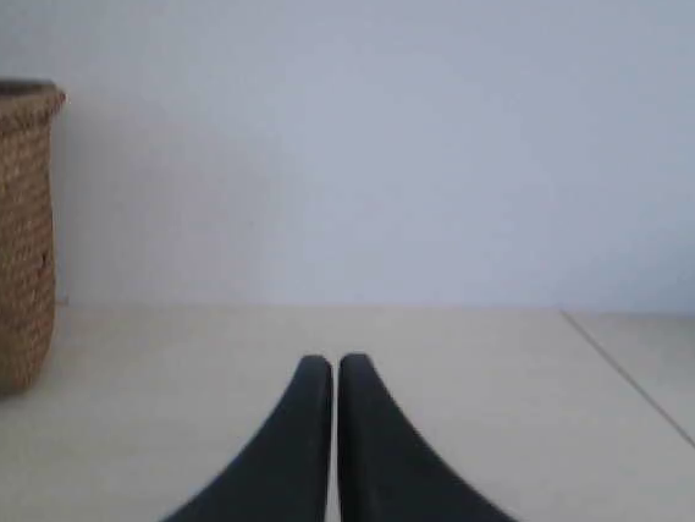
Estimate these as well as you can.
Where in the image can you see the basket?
(1,236)
